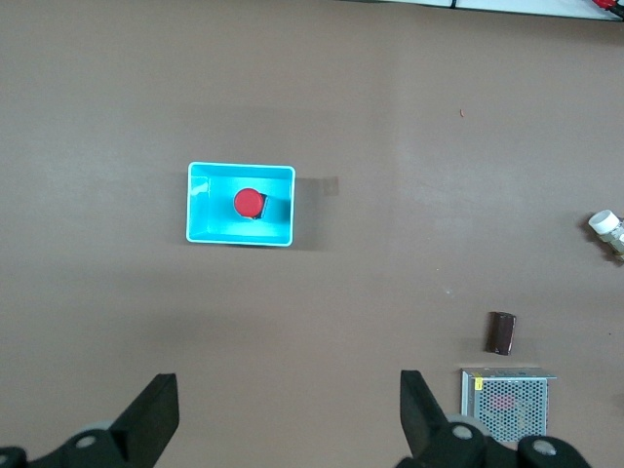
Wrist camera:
0.06 metres wide hole, the red button pass or not Answer: Yes
